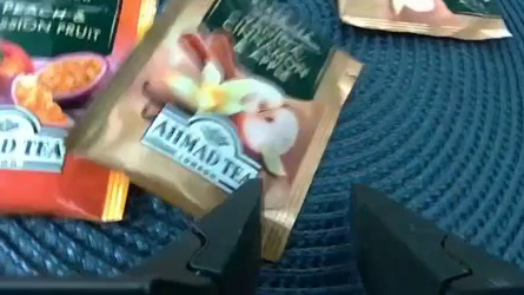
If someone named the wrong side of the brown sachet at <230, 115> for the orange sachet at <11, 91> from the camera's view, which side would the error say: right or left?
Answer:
Right.
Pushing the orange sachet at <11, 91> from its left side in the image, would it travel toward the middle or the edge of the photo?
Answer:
The middle.
